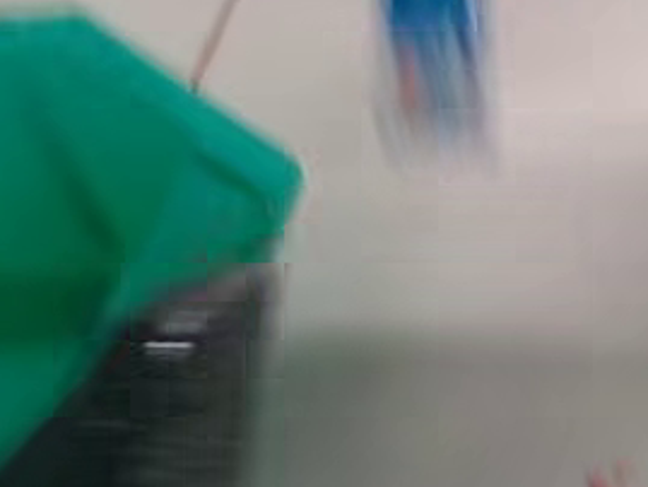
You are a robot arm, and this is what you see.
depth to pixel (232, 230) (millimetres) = 200
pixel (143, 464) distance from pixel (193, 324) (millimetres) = 18
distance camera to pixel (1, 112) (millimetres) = 217
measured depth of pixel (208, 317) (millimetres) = 86
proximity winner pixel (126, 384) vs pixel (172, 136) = pixel (126, 384)
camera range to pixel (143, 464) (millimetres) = 68
